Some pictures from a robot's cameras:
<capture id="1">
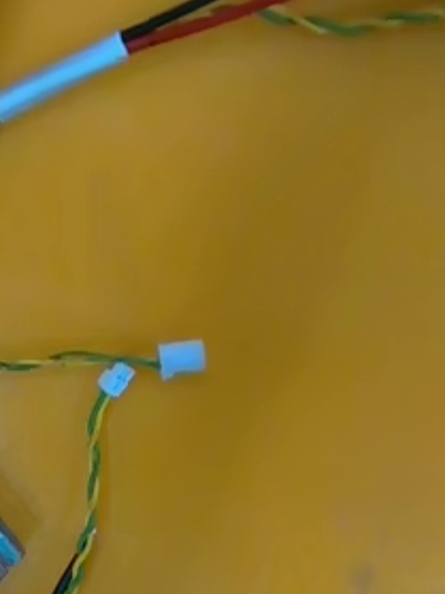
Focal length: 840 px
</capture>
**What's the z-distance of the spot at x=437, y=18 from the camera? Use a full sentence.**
The z-distance from the camera to the spot at x=437, y=18 is 14.6 cm.

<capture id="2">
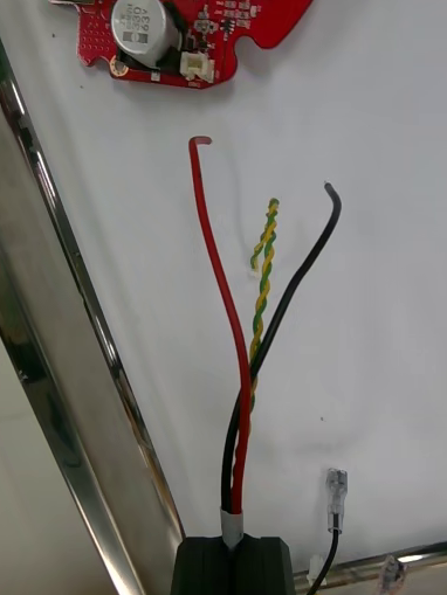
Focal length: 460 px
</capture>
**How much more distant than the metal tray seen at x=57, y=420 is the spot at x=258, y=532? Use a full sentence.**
The spot at x=258, y=532 sits deeper in the scene than the metal tray seen at x=57, y=420, by 3.9 cm.

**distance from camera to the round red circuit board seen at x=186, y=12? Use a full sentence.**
In this image, the depth of the round red circuit board seen at x=186, y=12 is roughly 13.9 cm.

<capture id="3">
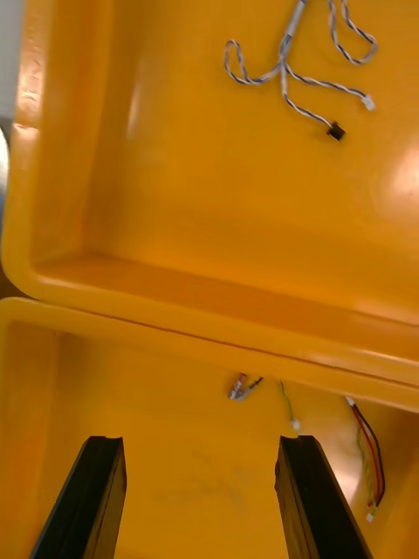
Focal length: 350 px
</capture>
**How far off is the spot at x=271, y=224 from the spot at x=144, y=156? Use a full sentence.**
The actual distance between the spot at x=144, y=156 and the spot at x=271, y=224 is close to 10.0 cm.

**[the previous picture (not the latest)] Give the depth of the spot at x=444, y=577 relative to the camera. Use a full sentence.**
The camera depth at the spot at x=444, y=577 is 17.5 cm.

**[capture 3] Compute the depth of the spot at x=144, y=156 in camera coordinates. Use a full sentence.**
The spot at x=144, y=156 lies at roughly 23.8 cm from the camera.

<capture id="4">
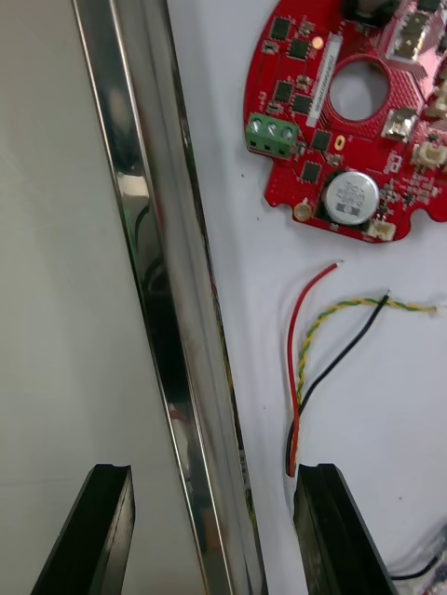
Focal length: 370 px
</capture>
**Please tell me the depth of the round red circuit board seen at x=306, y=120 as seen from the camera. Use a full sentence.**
The range from the camera to the round red circuit board seen at x=306, y=120 is 12.2 cm.

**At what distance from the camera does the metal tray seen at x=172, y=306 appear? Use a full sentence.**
Looking through the camera, the metal tray seen at x=172, y=306 is about 11.5 cm away.

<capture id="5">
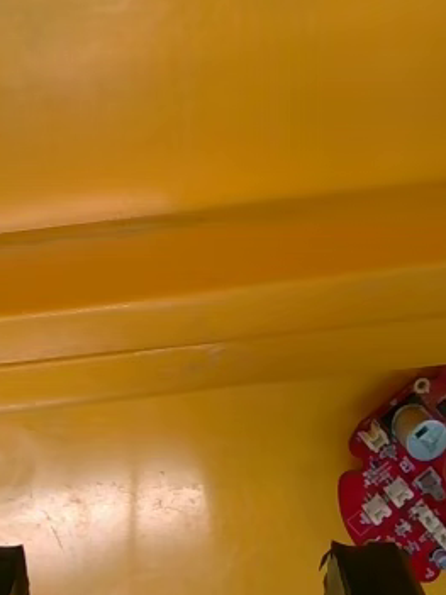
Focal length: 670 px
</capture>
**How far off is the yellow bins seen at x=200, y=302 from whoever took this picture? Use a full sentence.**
The yellow bins seen at x=200, y=302 sit 18.1 cm from the camera.

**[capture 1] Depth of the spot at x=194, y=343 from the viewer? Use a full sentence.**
Along the camera's viewing axis, the spot at x=194, y=343 is 15.0 cm out.

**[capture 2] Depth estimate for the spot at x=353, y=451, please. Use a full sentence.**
From the lens, the spot at x=353, y=451 is about 17.9 cm away.

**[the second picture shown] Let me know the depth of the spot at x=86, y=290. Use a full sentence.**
The spot at x=86, y=290 is at a depth of 16.8 cm.

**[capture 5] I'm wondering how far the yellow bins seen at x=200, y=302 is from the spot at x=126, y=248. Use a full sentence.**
The distance separating the spot at x=126, y=248 and the yellow bins seen at x=200, y=302 is roughly 4.4 cm.

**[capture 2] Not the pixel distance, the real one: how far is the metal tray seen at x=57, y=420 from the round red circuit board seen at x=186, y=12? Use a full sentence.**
The estimated distance from the round red circuit board seen at x=186, y=12 to the metal tray seen at x=57, y=420 is 13.2 cm.

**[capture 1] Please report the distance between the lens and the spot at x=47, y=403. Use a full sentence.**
The camera is separated from the spot at x=47, y=403 by 15.0 cm.

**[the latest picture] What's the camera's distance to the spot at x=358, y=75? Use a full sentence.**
The estimated depth of the spot at x=358, y=75 from the camera is 22.0 cm.

